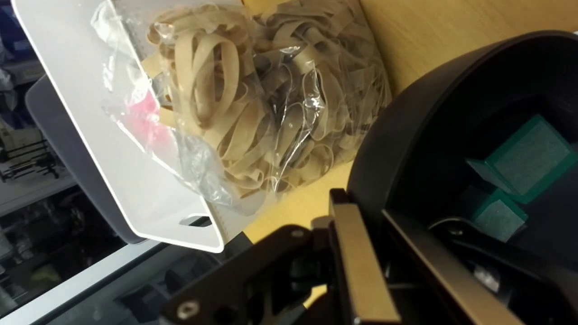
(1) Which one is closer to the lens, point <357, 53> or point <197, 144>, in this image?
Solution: Point <197, 144>.
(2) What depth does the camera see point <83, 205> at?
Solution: 351.2 centimetres.
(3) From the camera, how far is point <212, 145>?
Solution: 21.4 centimetres.
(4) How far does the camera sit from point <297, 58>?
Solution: 22.5 centimetres.
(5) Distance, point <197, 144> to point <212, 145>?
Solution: 1.4 centimetres.
